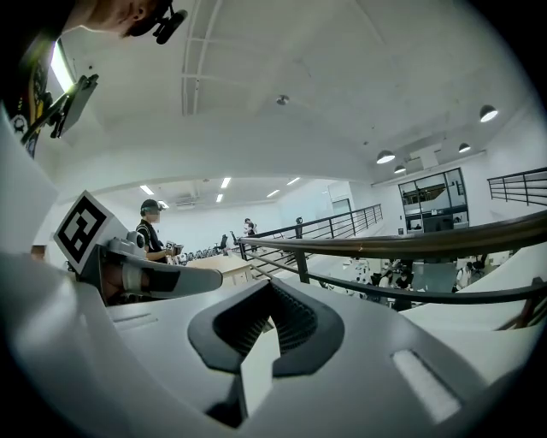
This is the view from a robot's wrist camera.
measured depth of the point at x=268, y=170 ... 2.603 m
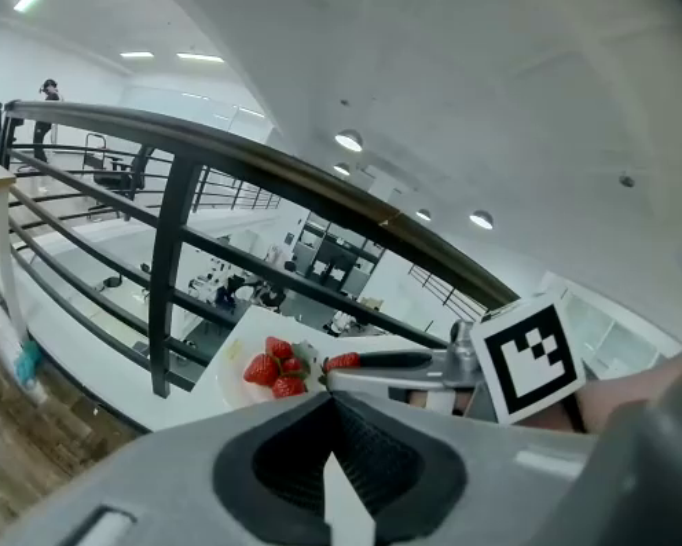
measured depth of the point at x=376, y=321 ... 0.508 m
